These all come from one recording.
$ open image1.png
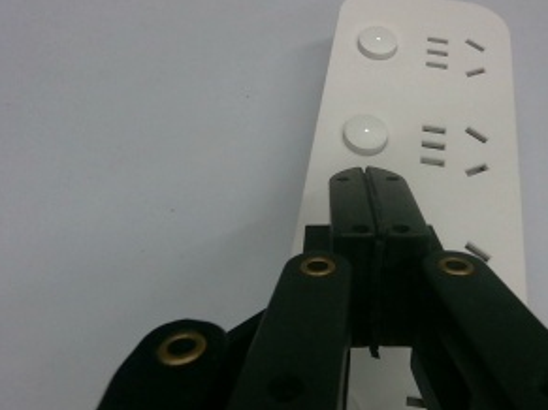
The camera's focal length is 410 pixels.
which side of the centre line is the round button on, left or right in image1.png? right
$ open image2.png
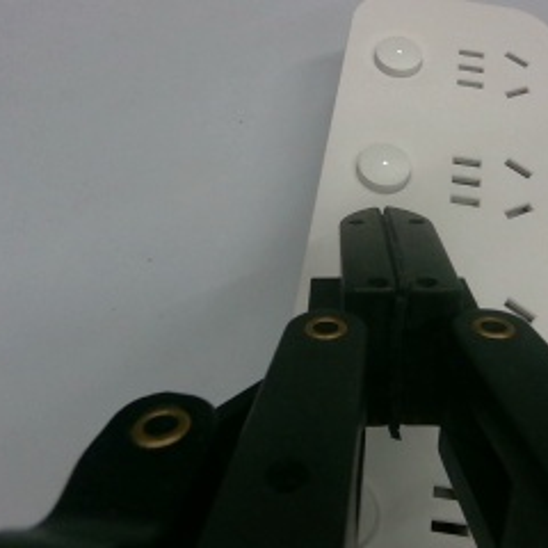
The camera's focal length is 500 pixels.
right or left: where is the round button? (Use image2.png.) right
